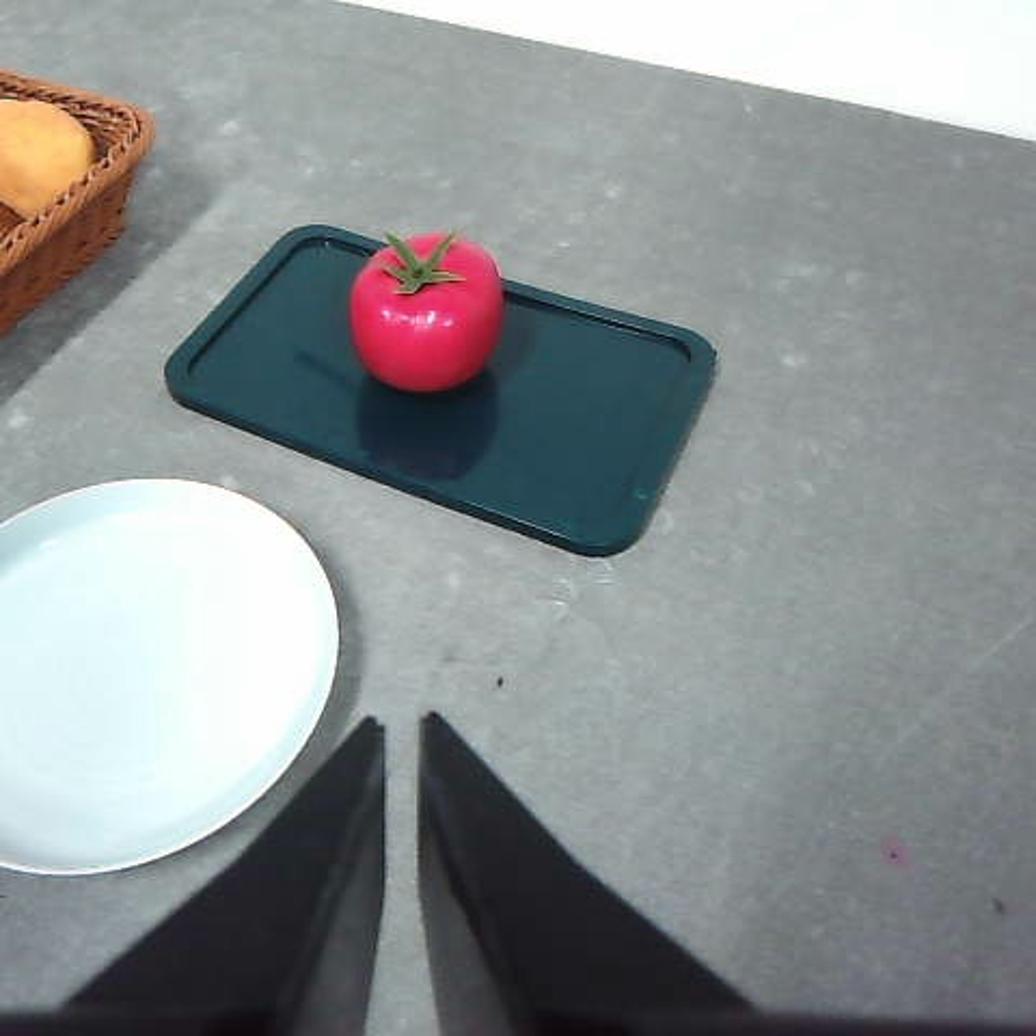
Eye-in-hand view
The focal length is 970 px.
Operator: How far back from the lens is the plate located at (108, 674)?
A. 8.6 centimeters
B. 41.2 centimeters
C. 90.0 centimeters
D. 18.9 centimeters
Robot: B.
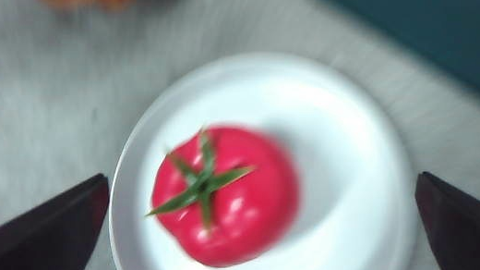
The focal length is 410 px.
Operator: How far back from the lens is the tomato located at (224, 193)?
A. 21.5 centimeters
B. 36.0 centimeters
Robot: A.
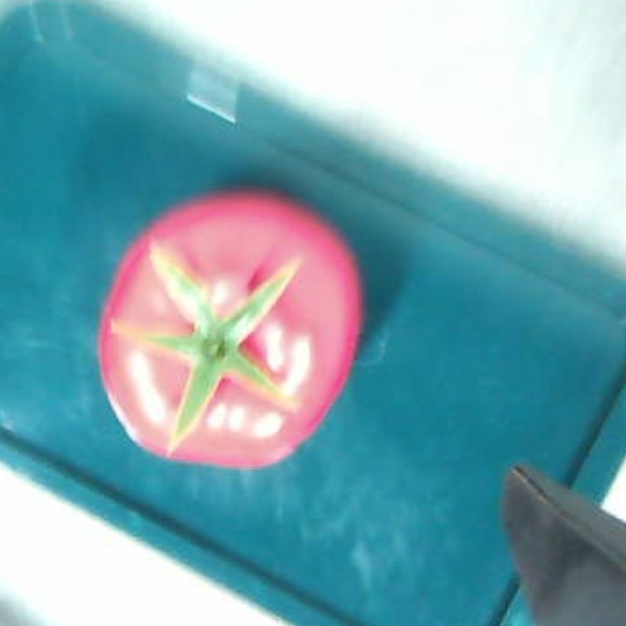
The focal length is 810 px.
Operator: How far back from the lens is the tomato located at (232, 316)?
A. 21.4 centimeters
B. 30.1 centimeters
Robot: A.
